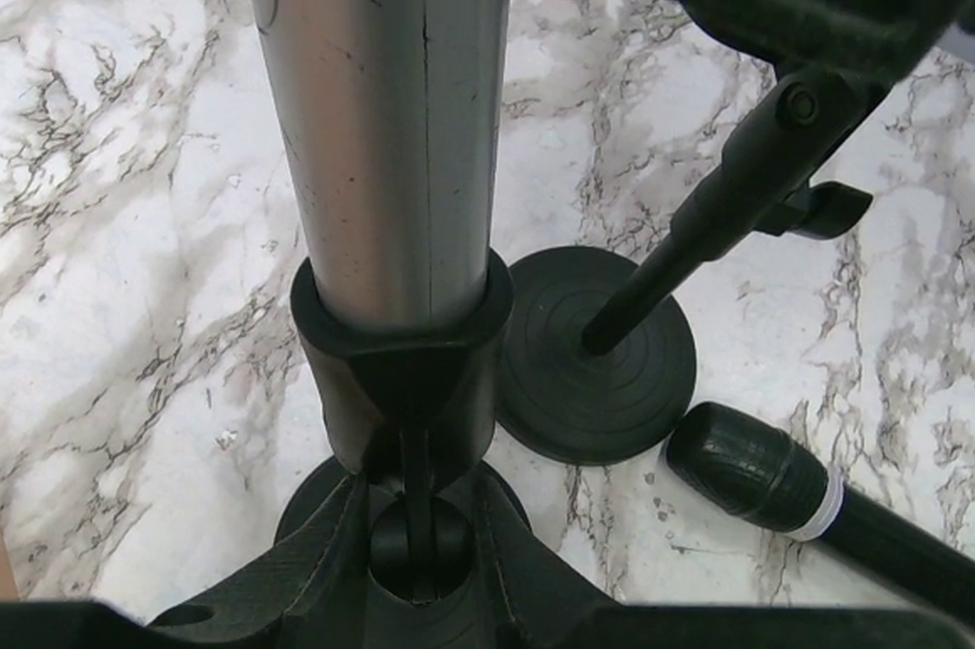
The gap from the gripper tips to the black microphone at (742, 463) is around 191 millimeters.
